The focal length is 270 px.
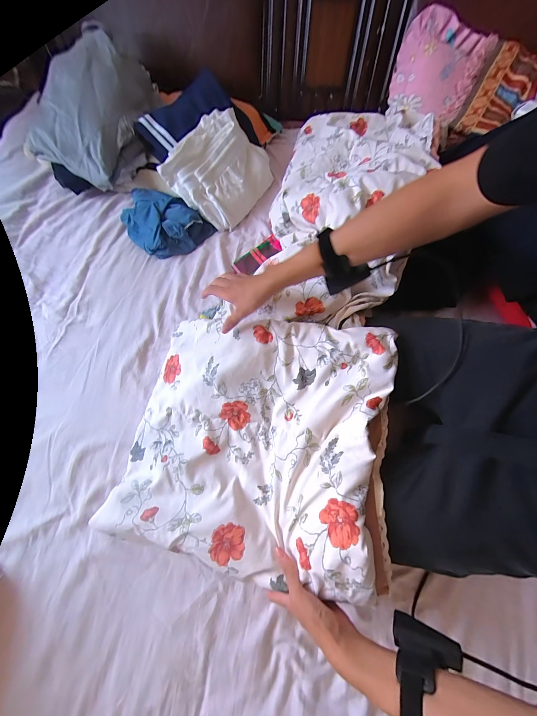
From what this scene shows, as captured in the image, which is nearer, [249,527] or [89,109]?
[249,527]

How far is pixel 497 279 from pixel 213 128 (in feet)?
2.354

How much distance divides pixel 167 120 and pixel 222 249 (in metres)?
0.325

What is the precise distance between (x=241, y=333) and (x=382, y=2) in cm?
104.8

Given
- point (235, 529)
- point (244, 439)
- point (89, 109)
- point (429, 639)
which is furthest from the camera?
point (89, 109)

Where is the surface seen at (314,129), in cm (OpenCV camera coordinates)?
(12.3, -60.6, 70.5)

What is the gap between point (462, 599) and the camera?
44.8cm

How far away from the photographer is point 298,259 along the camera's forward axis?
382 mm

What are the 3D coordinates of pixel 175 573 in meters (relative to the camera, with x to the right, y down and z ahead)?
(-0.168, 0.389, 0.479)

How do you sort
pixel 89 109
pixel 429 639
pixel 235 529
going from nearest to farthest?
pixel 429 639 < pixel 235 529 < pixel 89 109

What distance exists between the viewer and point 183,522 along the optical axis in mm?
423

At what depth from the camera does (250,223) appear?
0.724 metres

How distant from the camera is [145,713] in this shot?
41.6 centimetres

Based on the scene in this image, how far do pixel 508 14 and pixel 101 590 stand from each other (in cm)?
155.2

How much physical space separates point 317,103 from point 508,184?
89.2 centimetres

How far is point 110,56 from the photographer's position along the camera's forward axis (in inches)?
24.48

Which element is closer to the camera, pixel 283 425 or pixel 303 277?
pixel 303 277

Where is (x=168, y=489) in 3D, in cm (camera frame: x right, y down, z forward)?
(-17.4, 22.9, 46.3)

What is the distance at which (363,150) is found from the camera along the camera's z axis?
0.622 metres

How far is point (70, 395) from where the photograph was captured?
0.590 meters

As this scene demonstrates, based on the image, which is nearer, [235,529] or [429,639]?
[429,639]

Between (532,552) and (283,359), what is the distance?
40.7 cm

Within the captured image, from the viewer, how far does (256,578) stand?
0.397m
